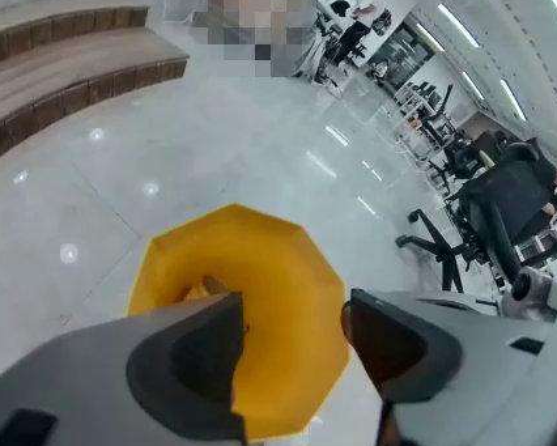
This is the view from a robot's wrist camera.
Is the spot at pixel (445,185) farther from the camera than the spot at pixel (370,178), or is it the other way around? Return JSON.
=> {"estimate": "spot at pixel (445,185)"}
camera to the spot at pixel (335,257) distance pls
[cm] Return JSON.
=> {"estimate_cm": 66.5}
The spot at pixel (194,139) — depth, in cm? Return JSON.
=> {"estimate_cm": 57.8}
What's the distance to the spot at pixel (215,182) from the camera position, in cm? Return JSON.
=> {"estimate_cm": 55.5}
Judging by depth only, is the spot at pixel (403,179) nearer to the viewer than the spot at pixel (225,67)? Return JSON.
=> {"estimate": false}
